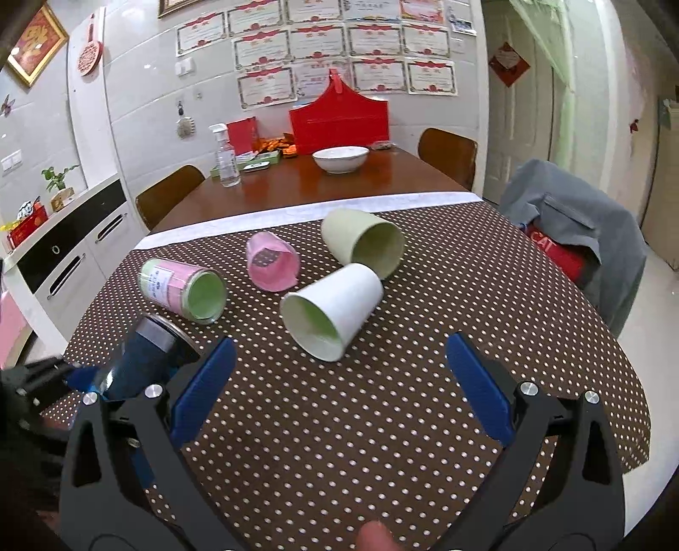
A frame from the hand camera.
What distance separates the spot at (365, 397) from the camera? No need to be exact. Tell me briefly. Somewhere near 205 millimeters.
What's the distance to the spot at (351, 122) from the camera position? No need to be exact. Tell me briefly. Looks like 974 millimeters.
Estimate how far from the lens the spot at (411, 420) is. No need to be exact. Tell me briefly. Somewhere near 181 millimeters.
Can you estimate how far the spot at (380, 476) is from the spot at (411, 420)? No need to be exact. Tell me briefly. roughly 55 millimeters
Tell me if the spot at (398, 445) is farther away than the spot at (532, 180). No.
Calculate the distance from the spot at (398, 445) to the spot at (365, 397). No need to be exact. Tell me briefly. Just about 54 millimeters.
